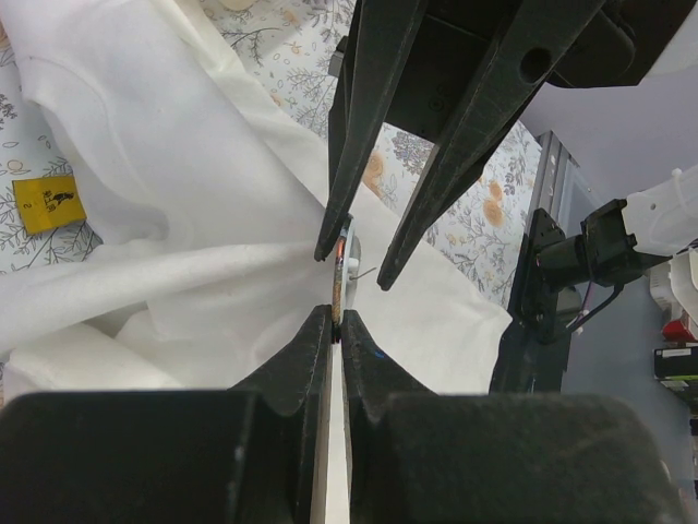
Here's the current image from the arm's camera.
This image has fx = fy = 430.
lens-to-point (322, 369) distance (mm)	92
lens-to-point (555, 286) distance (mm)	565
lens-to-point (505, 367) distance (mm)	487
lens-to-point (485, 177) distance (mm)	579
lens-to-point (242, 181) distance (mm)	204
lens-to-point (459, 253) distance (mm)	496
